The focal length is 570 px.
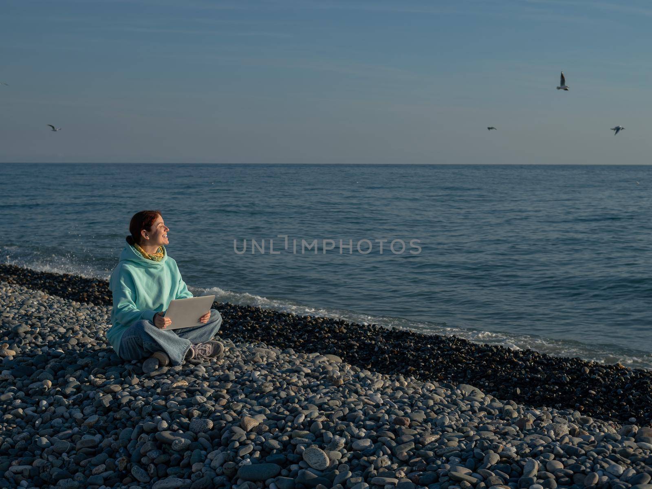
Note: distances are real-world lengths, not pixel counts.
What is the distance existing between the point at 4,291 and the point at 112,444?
800cm

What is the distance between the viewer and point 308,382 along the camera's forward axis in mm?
6148

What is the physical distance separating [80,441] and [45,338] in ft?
9.90

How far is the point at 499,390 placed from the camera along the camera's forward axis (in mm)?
7637

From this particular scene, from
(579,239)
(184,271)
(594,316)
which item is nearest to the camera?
(594,316)

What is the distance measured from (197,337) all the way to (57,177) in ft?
251

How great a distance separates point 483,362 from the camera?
27.8ft

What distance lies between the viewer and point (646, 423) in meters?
6.73

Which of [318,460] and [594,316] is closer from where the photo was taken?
[318,460]

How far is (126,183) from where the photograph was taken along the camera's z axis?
2466 inches

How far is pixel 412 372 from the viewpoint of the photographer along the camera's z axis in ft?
26.9

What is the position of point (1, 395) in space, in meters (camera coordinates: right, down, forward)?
(-3.26, 1.51, 5.75)

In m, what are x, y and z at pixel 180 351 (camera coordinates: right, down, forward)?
(-1.58, 1.16, 6.19)

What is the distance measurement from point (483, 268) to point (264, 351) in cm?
1126

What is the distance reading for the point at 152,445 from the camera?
4648 mm

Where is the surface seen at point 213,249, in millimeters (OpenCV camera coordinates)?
(-3988, 180, 20266)

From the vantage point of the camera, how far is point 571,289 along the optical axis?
567 inches

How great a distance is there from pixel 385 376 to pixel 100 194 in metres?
41.5

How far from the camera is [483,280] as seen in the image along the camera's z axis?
15.6 metres

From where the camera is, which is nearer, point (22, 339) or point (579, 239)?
point (22, 339)

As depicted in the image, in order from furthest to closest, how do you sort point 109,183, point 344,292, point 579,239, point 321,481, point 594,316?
point 109,183 → point 579,239 → point 344,292 → point 594,316 → point 321,481

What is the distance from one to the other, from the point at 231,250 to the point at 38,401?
48.0 ft

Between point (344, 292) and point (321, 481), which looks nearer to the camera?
point (321, 481)
